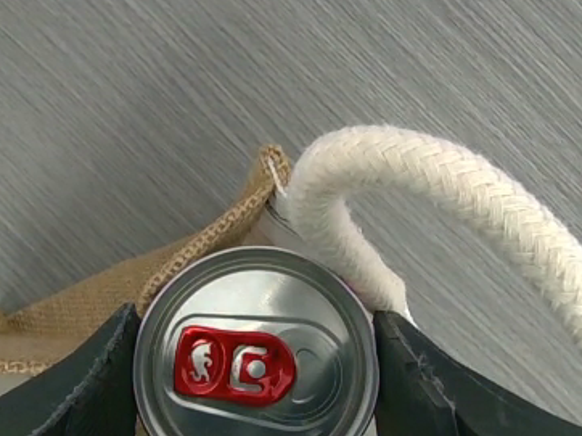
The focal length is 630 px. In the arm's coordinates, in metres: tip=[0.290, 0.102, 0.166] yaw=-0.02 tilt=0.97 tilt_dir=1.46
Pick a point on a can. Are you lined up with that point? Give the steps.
Can: pixel (254, 367)
Going straight down, the gripper lands at: (265, 327)
Error right in the picture: about -0.004 m
Error up in the picture: about -0.007 m
Picture right, in the arm's axes = (cos(yaw), sin(yaw)) = (cos(-0.02), sin(-0.02)) = (1.000, -0.020)
Picture up, in the arm's axes = (-sin(yaw), cos(yaw)) = (0.020, 1.000)
Move = error right * picture right + error up * picture up = -0.004 * (1.000, -0.020) + (-0.007) * (0.020, 1.000) = (-0.004, -0.007) m
Goal = tip + move = (0.290, 0.102) + (-0.004, -0.007) = (0.286, 0.095) m
Length of the move = sqrt((-0.004)^2 + (-0.007)^2) = 0.008 m
Lined up (within 0.02 m)? 0.008 < 0.02, so yes
